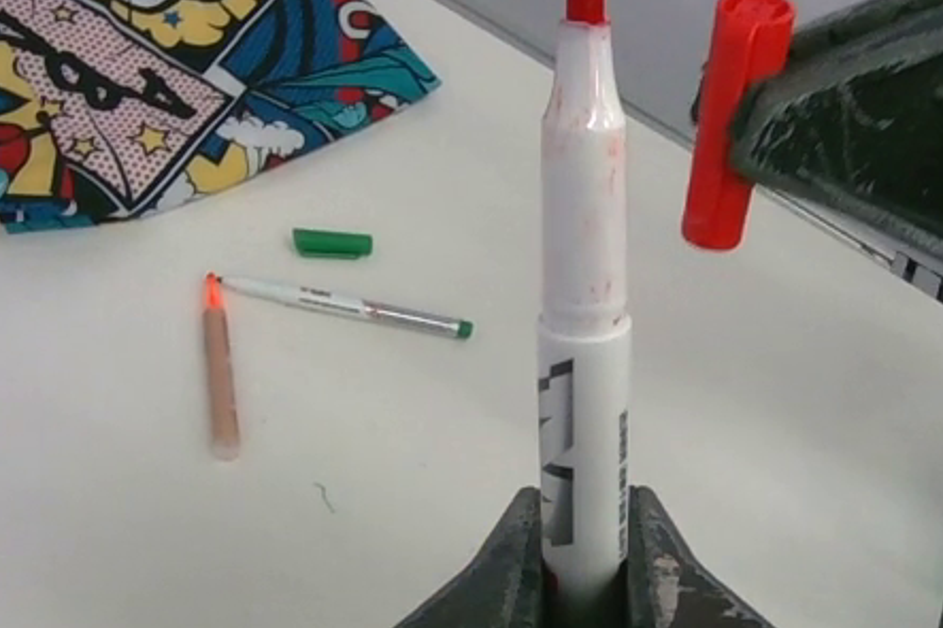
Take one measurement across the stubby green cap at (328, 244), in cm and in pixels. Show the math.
Physical size ≈ 4.2 cm
Edges: (291, 241), (372, 248)
Size in pixels = √((372 − 291)² + (248 − 241)²) = 81 px
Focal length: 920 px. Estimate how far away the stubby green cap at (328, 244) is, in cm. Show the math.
Depth = focal length × physical size ÷ size in pixels = 920 × 4.2 ÷ 81 = 47.7 cm
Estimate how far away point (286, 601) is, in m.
0.39
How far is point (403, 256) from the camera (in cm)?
51.7
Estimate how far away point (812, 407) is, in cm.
55.7
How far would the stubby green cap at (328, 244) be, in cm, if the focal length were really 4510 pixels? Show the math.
Depth = focal length × physical size ÷ size in pixels = 4510 × 4.2 ÷ 81 = 233.9 cm
